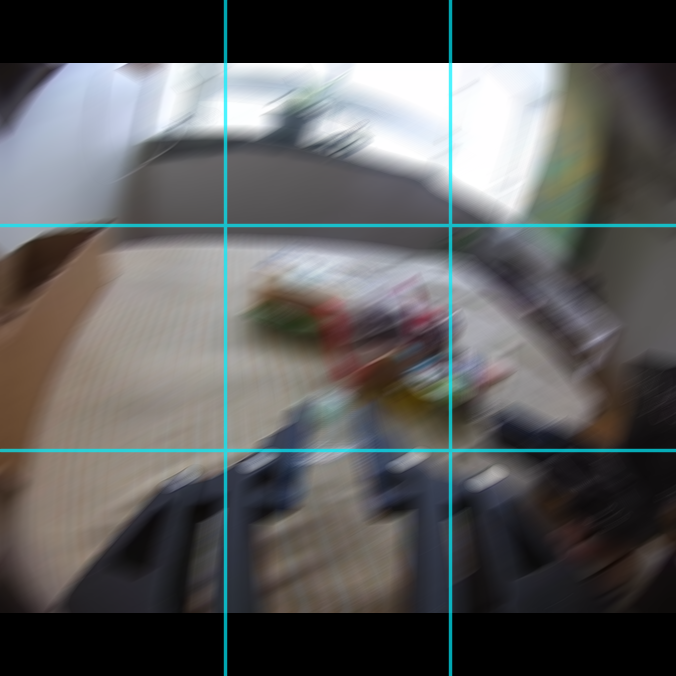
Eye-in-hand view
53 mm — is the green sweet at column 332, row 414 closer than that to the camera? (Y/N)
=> N
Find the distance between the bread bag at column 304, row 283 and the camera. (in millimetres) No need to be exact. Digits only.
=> 216
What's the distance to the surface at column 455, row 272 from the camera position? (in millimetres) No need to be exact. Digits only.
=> 468
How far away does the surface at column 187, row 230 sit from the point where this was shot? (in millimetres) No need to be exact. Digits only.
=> 623
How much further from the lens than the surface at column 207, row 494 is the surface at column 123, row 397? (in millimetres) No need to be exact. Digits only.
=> 57
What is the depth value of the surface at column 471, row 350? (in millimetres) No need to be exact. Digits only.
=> 262
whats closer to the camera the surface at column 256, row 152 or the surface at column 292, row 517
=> surface at column 292, row 517
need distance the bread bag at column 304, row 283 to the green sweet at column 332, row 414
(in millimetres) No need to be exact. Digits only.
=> 131
